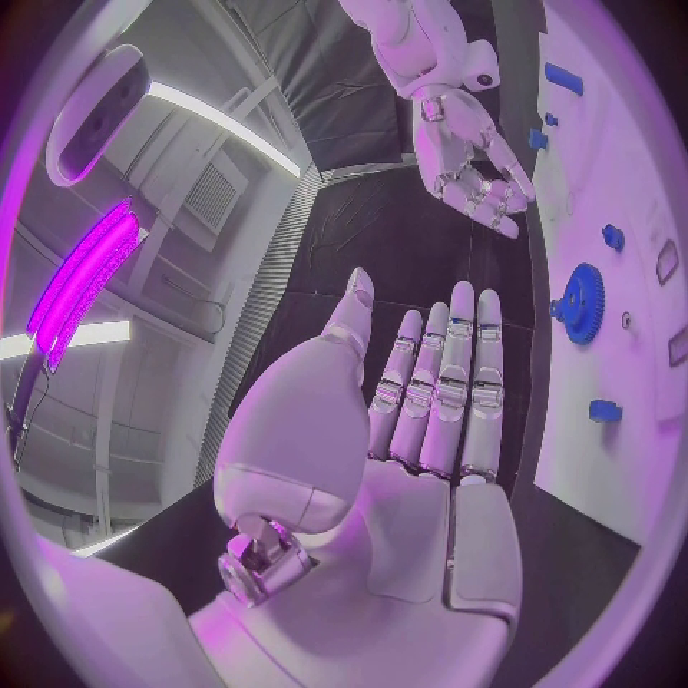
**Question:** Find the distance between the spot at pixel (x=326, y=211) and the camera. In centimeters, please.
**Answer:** 121.0 cm

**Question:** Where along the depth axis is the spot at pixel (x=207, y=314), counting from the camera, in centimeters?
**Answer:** 178.0 cm

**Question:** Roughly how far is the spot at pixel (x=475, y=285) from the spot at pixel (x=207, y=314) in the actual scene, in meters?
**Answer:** 2.315 m

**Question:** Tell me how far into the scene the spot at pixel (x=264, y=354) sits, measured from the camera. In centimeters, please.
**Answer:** 115.8 cm

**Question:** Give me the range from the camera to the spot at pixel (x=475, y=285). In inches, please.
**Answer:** 25.0 in

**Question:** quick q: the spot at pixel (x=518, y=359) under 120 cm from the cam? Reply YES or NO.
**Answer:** YES

